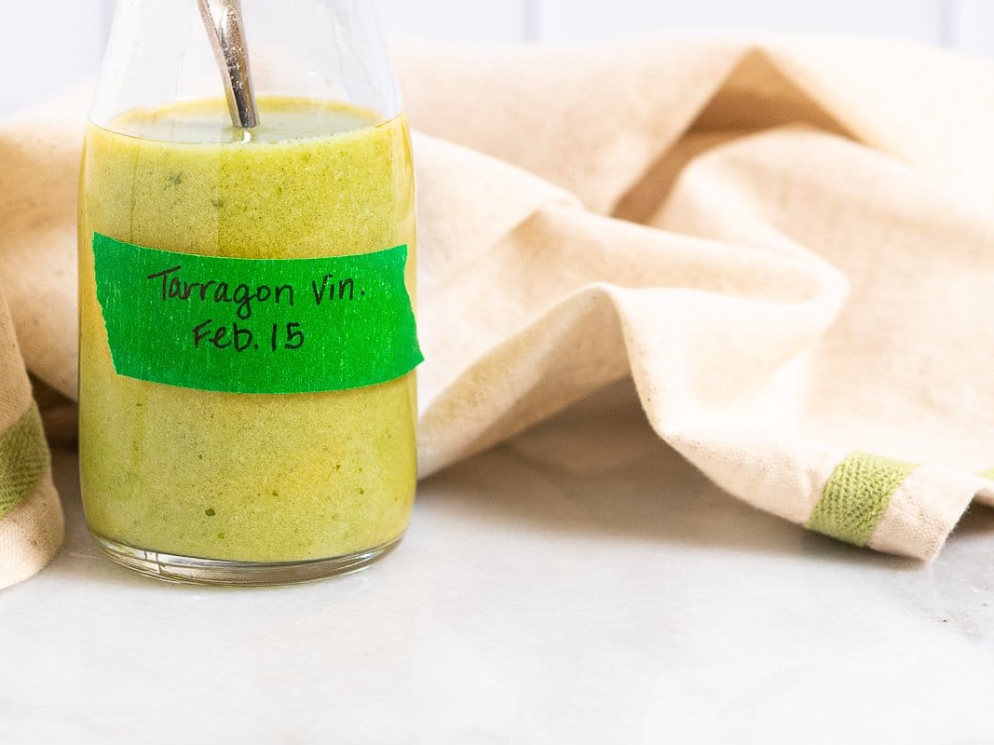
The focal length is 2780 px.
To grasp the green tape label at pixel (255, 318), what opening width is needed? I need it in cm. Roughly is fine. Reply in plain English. In reality, the green tape label at pixel (255, 318) is 2 cm wide.
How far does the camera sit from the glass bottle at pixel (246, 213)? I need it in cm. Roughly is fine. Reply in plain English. Relative to the camera, the glass bottle at pixel (246, 213) sits at a depth of 50 cm.
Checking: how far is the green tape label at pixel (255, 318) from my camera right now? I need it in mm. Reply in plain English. Seen from the camera, the green tape label at pixel (255, 318) lies at a depth of 497 mm.
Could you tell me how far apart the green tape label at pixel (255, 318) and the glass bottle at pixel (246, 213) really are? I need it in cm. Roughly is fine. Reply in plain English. As the crow flies, the green tape label at pixel (255, 318) to the glass bottle at pixel (246, 213) is 2 cm.
